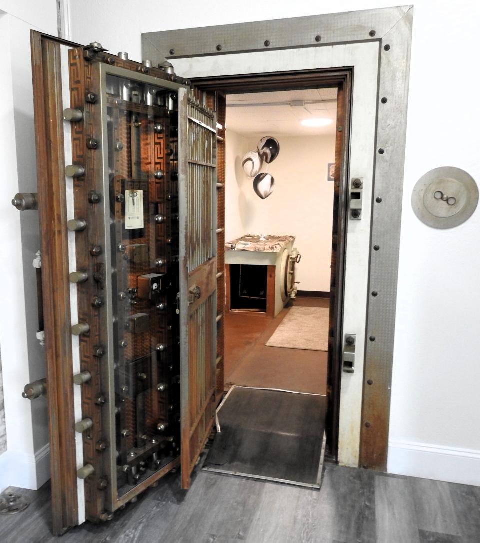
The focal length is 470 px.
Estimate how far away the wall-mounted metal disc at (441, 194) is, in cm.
224.8
